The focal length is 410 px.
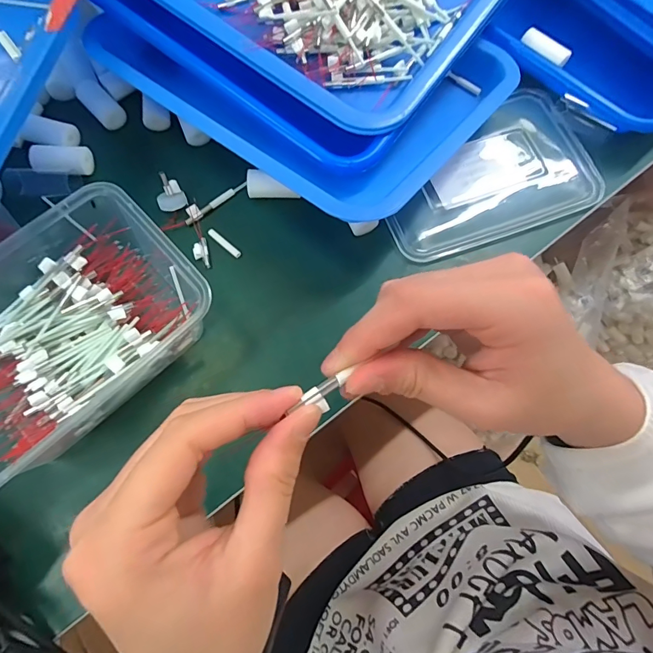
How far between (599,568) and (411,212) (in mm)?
316

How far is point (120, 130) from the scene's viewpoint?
0.339m

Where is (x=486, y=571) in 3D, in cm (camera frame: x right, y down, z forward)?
(12.7, 19.5, 32.9)

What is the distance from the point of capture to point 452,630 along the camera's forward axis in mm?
310

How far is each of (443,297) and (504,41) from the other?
31.7cm

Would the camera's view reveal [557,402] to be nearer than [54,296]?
Yes

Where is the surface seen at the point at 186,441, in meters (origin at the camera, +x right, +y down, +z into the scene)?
(-0.044, 0.036, 0.130)

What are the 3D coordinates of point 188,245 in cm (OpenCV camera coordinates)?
(-10.3, -6.0, 30.8)

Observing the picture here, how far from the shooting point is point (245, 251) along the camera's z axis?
1.018 feet

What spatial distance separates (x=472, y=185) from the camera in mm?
322

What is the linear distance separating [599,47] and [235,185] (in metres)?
0.354

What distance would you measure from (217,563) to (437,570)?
0.317m

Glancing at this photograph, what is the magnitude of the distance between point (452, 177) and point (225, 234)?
0.181 meters

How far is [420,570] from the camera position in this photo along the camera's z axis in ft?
1.249

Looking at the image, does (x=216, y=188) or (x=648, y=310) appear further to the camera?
(x=648, y=310)

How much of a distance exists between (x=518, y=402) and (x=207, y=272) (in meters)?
0.230

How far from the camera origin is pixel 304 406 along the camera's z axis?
0.149 m

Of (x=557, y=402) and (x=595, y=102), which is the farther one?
(x=595, y=102)

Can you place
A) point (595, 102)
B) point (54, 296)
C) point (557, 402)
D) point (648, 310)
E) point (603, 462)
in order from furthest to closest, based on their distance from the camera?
1. point (648, 310)
2. point (595, 102)
3. point (54, 296)
4. point (603, 462)
5. point (557, 402)

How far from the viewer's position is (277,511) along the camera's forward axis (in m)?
0.139

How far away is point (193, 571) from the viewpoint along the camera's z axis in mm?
127

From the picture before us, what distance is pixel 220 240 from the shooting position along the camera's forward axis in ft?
1.023

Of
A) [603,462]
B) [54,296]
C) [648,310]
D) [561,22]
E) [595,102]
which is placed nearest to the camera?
[603,462]
